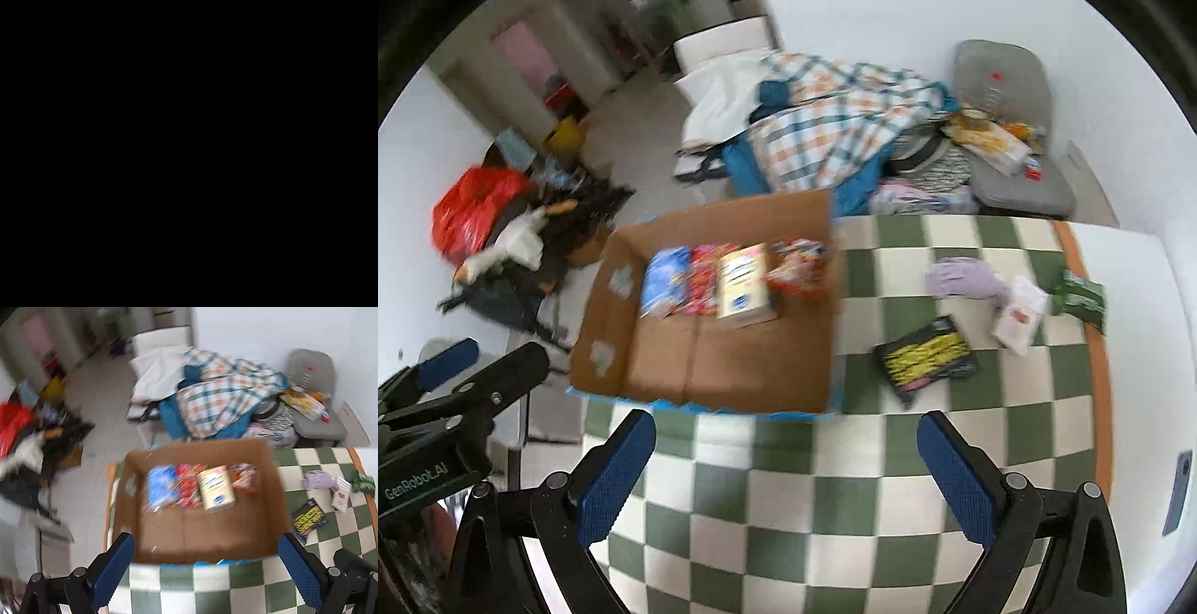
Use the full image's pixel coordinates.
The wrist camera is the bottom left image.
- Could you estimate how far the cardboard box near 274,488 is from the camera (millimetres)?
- I'd estimate 332 millimetres.
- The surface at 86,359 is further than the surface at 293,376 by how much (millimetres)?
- Depth difference is 2444 millimetres.
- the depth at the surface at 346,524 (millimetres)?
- It's roughly 319 millimetres from the lens.
